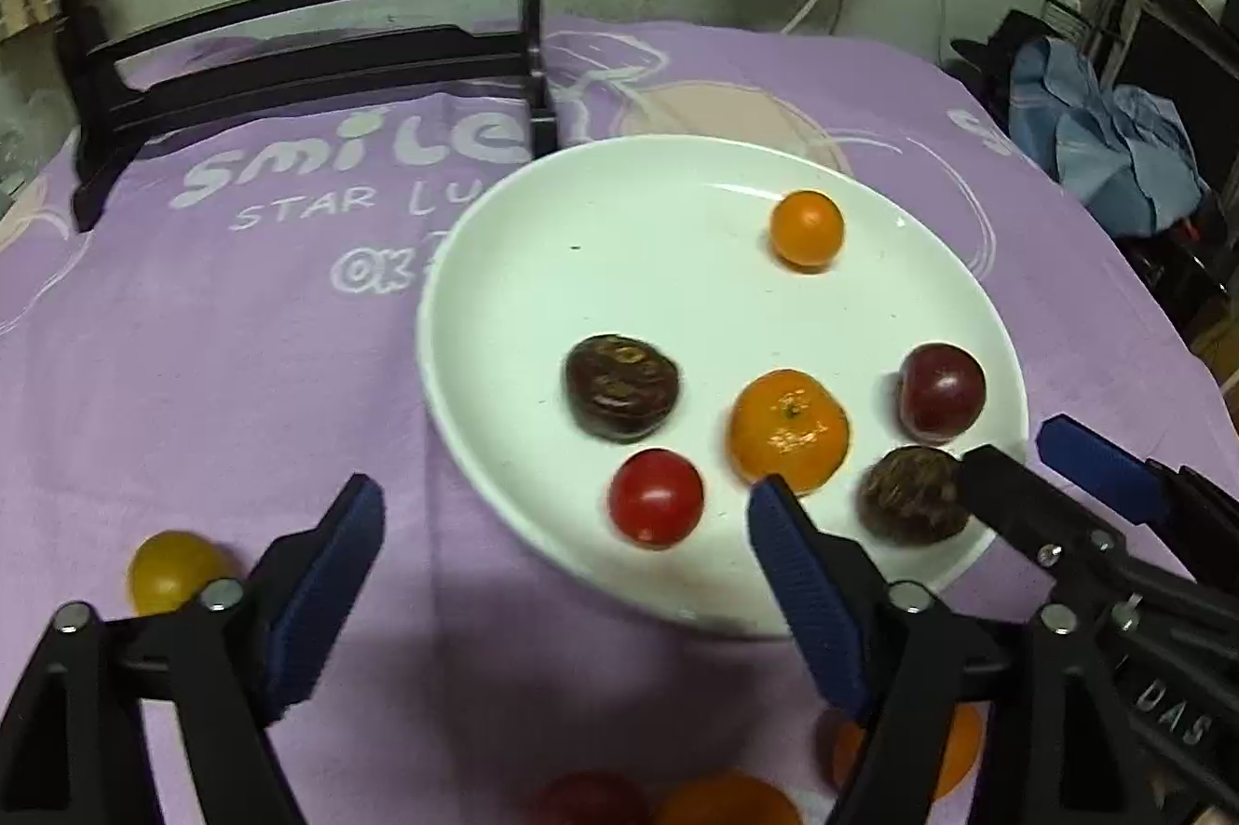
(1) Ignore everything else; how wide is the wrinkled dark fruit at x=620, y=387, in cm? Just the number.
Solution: 4.1
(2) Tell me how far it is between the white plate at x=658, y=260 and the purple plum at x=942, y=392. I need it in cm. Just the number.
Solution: 14.4
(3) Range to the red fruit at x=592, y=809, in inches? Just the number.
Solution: 4.1
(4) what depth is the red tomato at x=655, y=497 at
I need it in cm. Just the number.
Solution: 16.0
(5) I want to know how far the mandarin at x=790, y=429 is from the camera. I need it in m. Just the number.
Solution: 0.170
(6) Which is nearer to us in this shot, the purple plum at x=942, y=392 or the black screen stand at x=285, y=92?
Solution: purple plum
